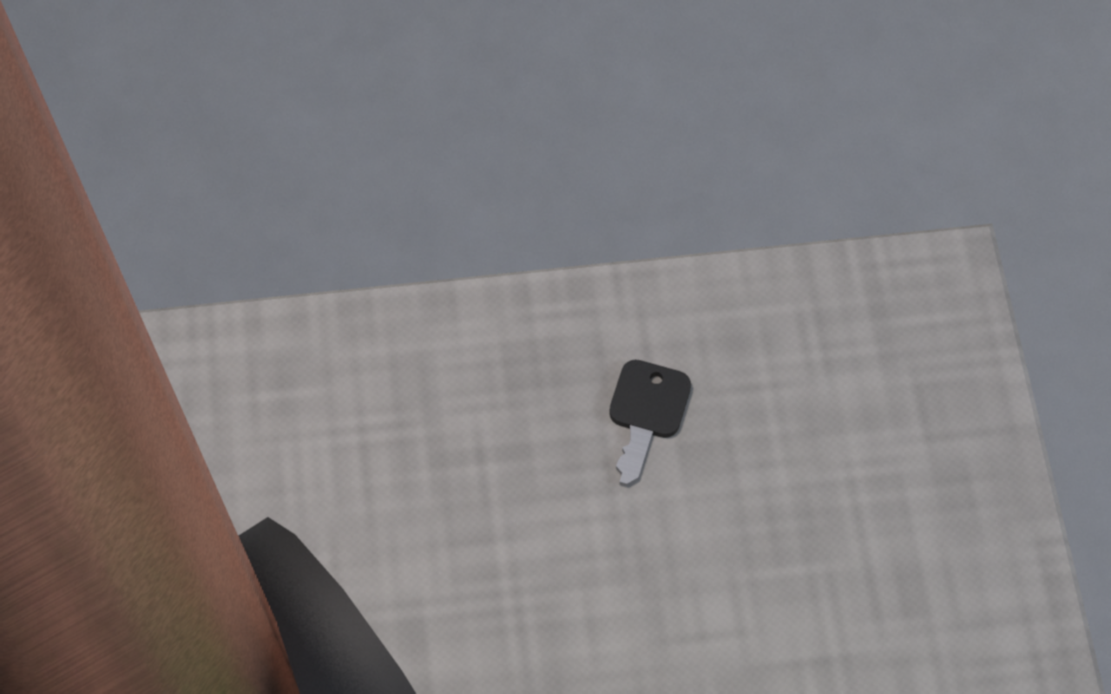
Question: Determine the additional camera distance of the key at (x=647, y=410) over the surface at (x=75, y=585).
Answer: Looks like 298mm.

Question: Depth estimate for the surface at (x=640, y=395), please.
Answer: Estimated at 715mm.

Question: camera-to-surface at (x=240, y=518) minus camera-to-surface at (x=115, y=632)?
Answer: About 271mm further away.

Question: Which sits in front relative to the camera, the surface at (x=3, y=599) or the surface at (x=403, y=134)?
Answer: I'd say the surface at (x=3, y=599).

